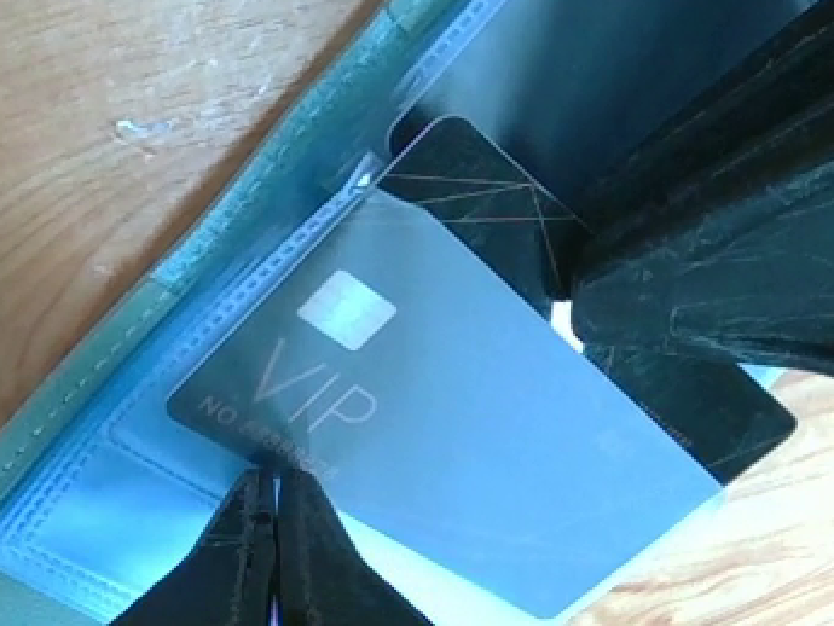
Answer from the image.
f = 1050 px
open gripper how much for the grey credit card located at <395, 380>? Report lengths in mm.

About 39 millimetres.

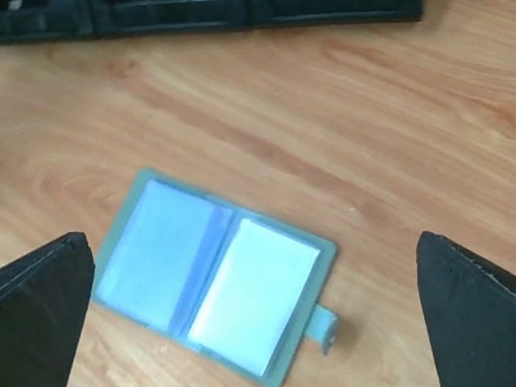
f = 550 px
open gripper how much for the card holder located at <211, 271>? Report lengths in mm.

About 102 millimetres.

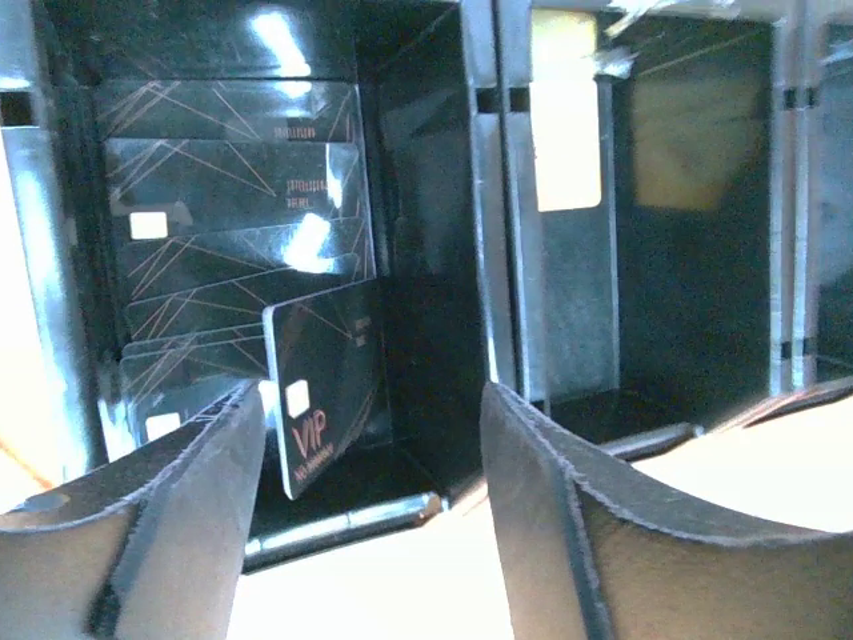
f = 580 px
open gripper how much for the black card located at <211, 110>? Report lengths in mm.

About 20 millimetres.

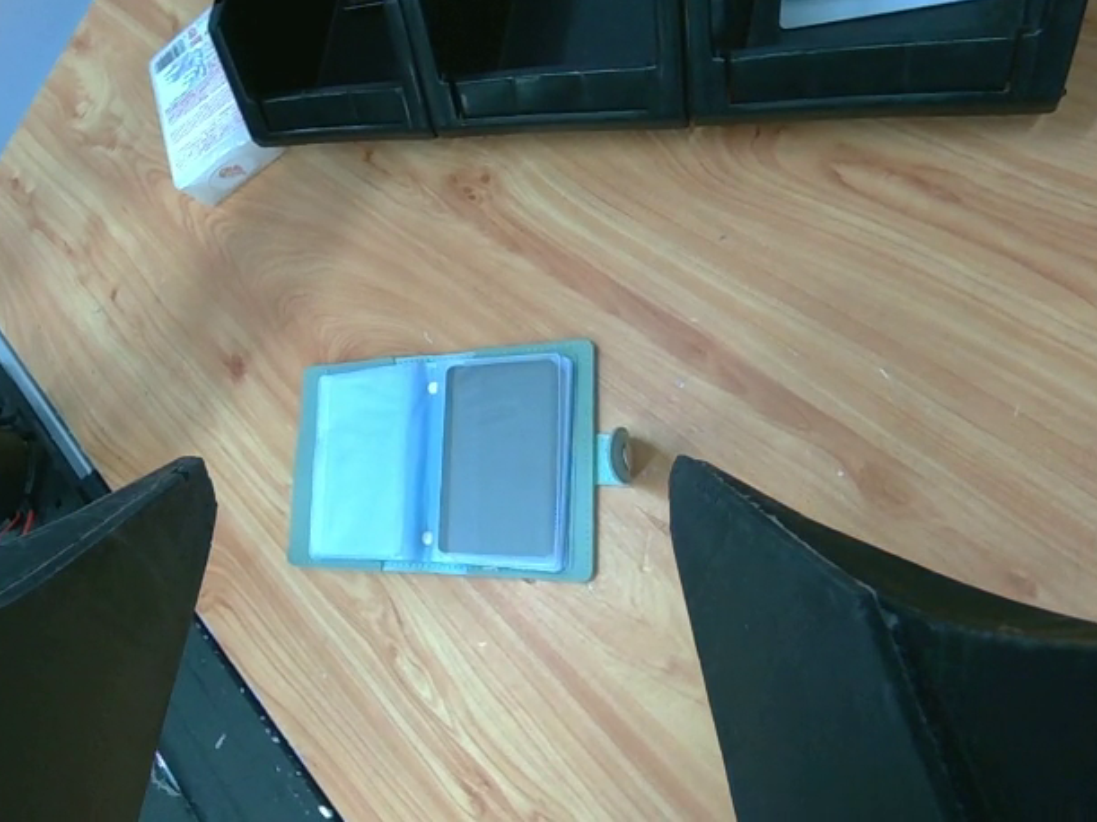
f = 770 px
open gripper how much for the stitched grey-green folding card holder located at <492, 476>? Report lengths in mm.

About 102 millimetres.

